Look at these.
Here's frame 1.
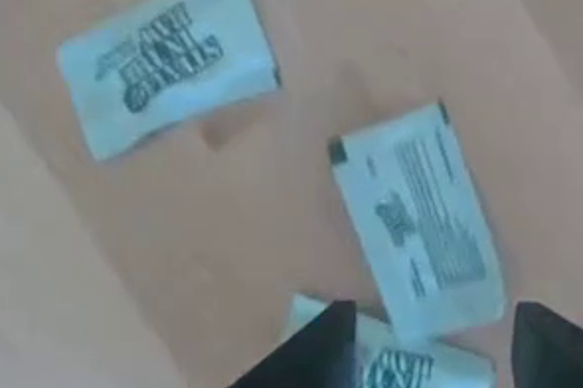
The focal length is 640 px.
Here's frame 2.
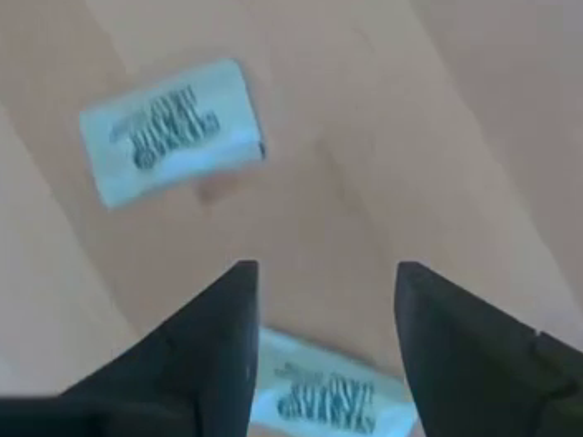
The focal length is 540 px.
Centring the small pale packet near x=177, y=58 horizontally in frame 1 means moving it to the right.
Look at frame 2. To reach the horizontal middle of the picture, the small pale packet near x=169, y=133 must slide right.
